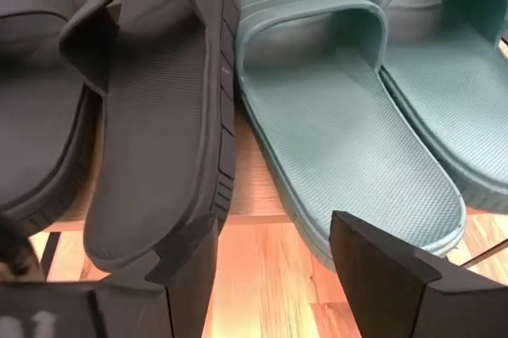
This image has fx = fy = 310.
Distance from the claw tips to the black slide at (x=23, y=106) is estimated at 17.7 centimetres.
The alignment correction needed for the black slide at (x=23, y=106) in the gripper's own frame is 14.9 centimetres left and 3.0 centimetres up.
